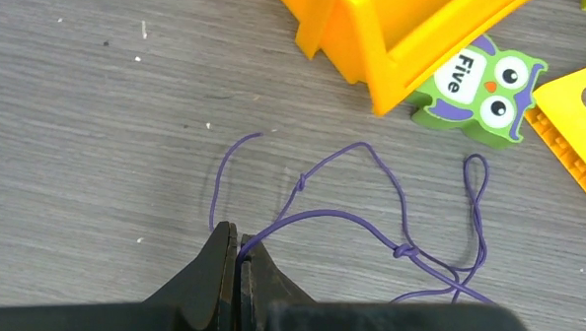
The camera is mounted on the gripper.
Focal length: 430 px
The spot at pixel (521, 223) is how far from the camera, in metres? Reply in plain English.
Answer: 0.245 m from the camera.
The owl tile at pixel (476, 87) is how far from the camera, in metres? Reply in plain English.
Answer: 0.235 m from the camera.
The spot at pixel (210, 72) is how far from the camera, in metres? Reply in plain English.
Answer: 0.239 m from the camera.
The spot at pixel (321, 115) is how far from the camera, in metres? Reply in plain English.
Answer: 0.242 m from the camera.
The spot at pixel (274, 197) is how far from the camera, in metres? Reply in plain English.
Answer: 0.232 m from the camera.
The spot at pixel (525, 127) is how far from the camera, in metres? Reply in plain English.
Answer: 0.255 m from the camera.
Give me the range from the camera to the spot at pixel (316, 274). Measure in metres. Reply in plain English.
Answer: 0.228 m or so.
